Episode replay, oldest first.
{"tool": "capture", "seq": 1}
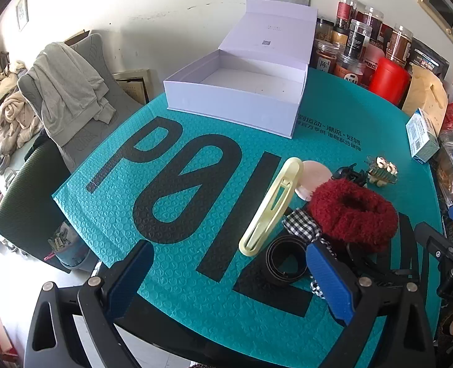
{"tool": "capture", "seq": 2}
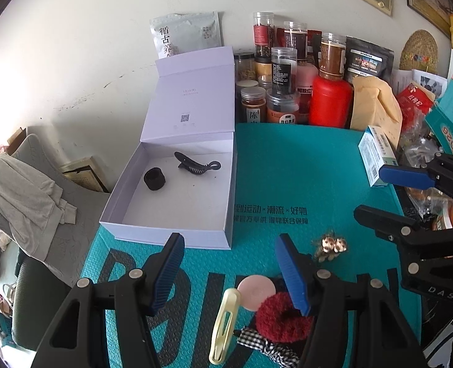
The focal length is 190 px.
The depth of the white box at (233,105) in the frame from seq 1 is 27.8 centimeters.
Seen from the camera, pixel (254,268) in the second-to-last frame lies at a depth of 17.2 centimeters.
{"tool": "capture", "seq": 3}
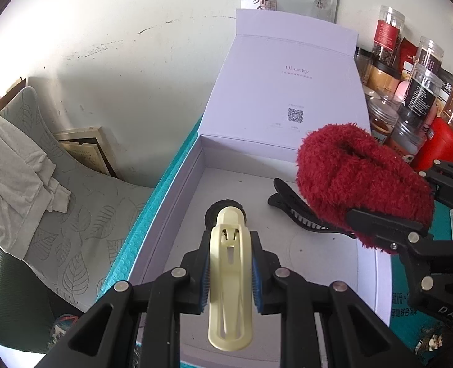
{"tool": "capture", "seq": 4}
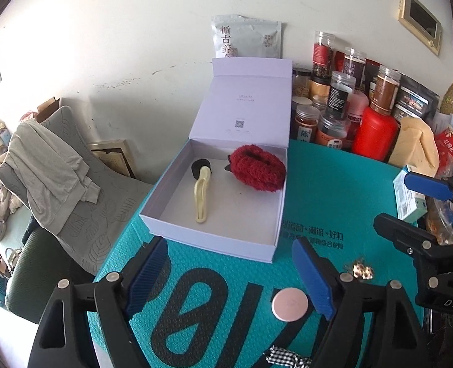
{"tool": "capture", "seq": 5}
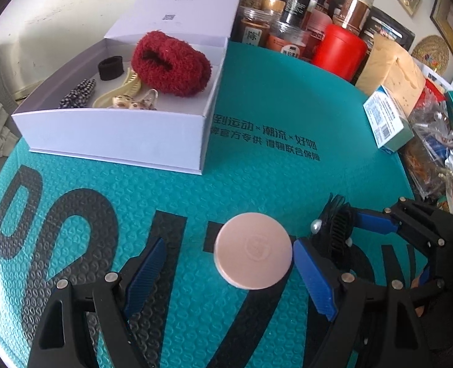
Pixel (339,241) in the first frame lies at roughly 15.9 centimeters from the camera.
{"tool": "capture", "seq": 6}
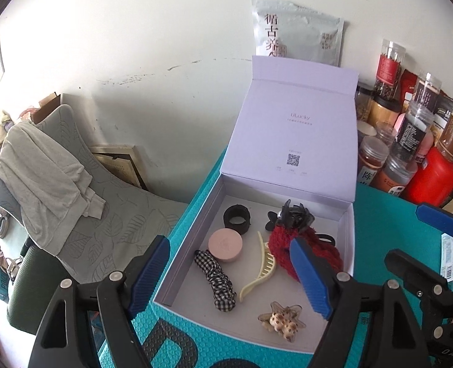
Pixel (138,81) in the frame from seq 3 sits 42.0 centimeters from the camera.
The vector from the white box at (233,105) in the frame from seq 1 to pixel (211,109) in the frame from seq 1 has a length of 4.3 centimeters.
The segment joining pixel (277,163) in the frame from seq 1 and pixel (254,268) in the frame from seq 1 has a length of 14.0 centimeters.
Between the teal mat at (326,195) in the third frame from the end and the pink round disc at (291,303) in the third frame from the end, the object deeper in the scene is the teal mat.
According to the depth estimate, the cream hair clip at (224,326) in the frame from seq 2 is 18.8 centimeters from the camera.
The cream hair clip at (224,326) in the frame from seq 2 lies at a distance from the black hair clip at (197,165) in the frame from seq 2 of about 29.9 centimeters.
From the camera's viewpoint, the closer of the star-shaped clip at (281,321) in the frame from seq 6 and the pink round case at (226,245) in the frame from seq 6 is the star-shaped clip.
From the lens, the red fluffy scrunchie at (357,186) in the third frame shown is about 8.9 centimeters away.
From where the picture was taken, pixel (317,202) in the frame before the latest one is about 17.1 centimeters away.
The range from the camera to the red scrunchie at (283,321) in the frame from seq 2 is 17.2 centimeters.
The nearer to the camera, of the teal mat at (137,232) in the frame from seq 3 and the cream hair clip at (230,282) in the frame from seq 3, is the cream hair clip.
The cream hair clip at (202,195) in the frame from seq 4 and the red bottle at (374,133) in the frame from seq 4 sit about 43.0 centimeters from each other.
